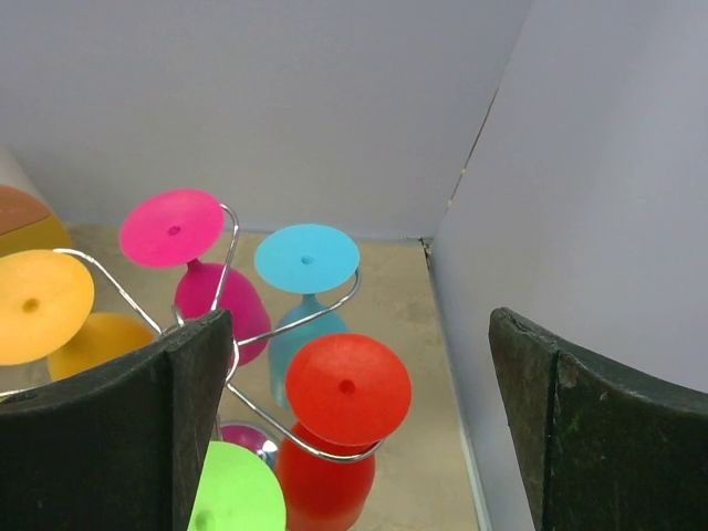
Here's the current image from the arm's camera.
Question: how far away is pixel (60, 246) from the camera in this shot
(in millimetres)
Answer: The depth at pixel (60, 246) is 534 millimeters.

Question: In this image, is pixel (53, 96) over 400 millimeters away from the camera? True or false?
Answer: true

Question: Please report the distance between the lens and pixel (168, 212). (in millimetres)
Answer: The distance from the camera to pixel (168, 212) is 326 millimeters.

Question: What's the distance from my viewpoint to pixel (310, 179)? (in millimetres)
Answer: Relative to the camera, pixel (310, 179) sits at a depth of 721 millimeters.

